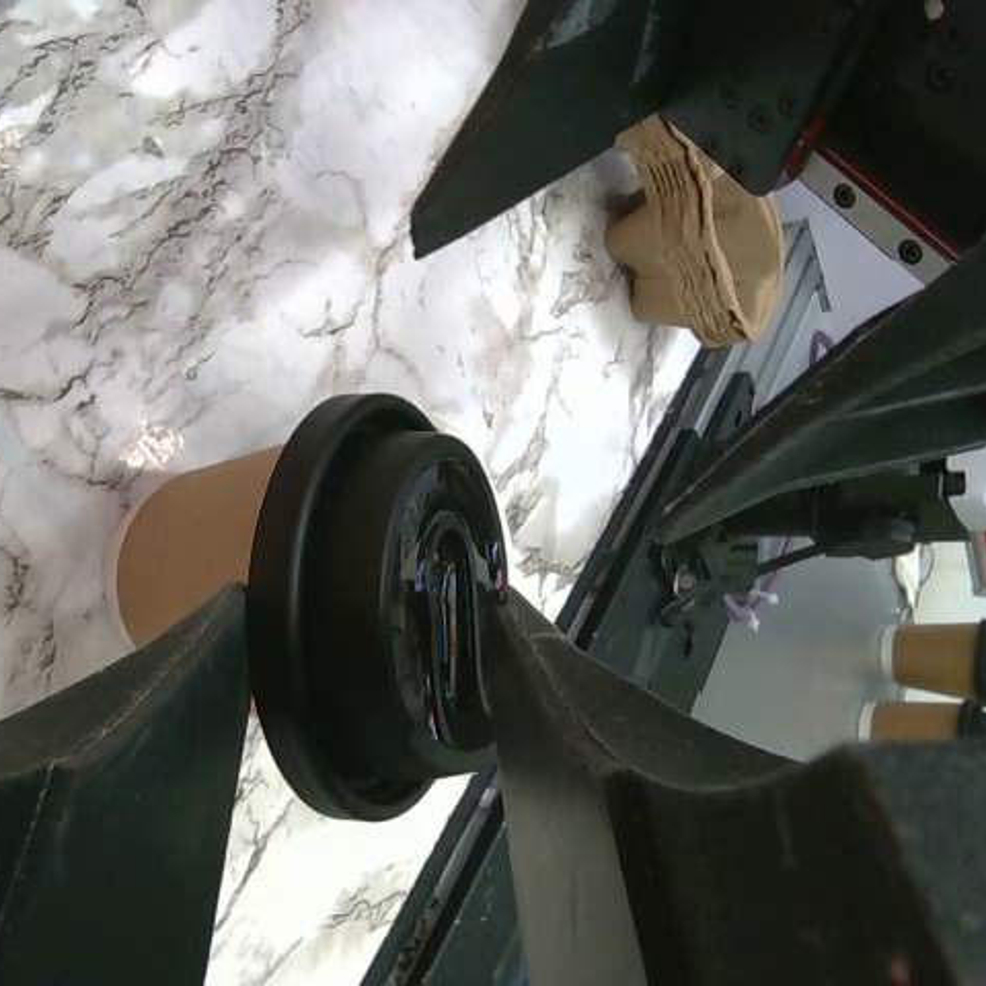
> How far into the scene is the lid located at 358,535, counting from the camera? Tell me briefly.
Looks like 141 mm.
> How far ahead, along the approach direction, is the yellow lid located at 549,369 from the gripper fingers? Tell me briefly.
I can't spot any yellow lid.
